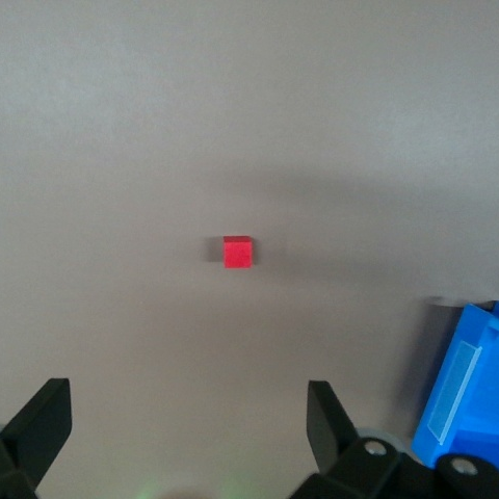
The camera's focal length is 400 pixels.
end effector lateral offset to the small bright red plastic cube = Right 37 mm
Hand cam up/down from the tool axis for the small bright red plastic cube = Up
